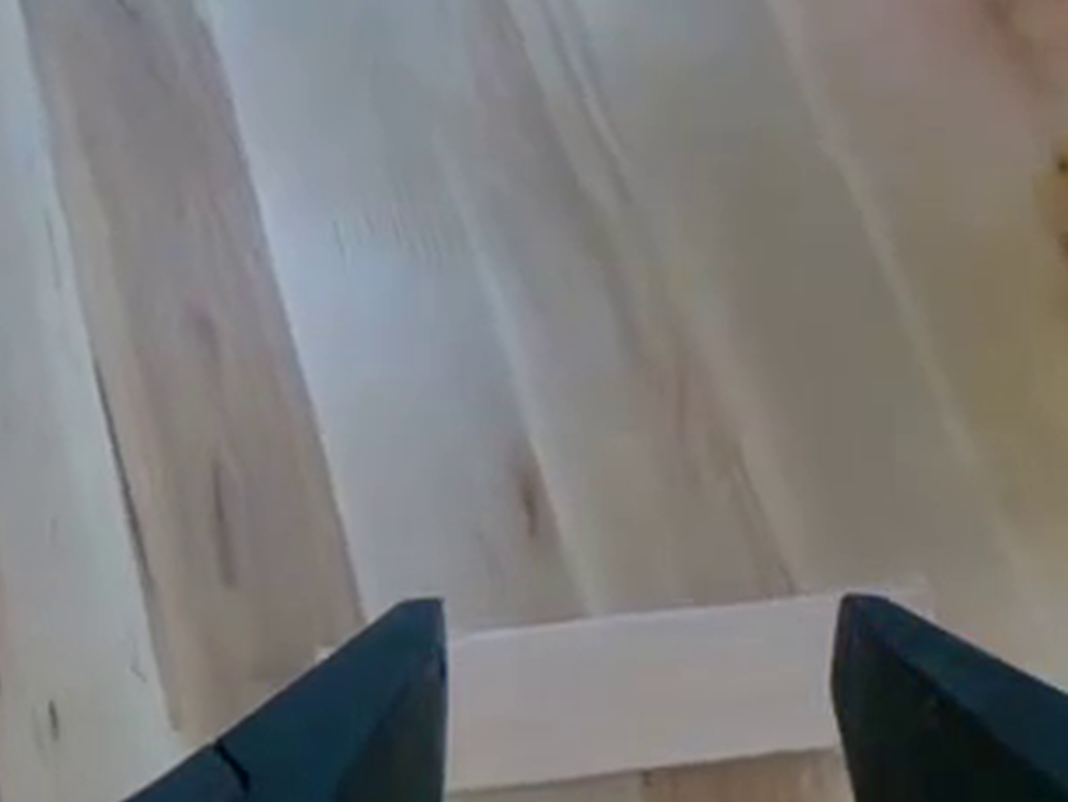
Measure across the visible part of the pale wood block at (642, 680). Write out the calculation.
Real span ≈ 3.2 cm
Opposite edges: (634, 613), (653, 770)
Apparent span = √((653 − 634)² + (770 − 613)²) = 158 px
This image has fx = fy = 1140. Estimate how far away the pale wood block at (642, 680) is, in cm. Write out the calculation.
Depth = focal length × real span ÷ apparent span = 1140 × 3.2 ÷ 158 = 23.1 cm
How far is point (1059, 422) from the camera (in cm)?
25.6
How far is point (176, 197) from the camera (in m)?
0.266
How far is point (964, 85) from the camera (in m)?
0.281
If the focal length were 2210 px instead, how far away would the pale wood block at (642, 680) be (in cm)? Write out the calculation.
Depth = focal length × real span ÷ apparent span = 2210 × 3.2 ÷ 158 = 44.8 cm
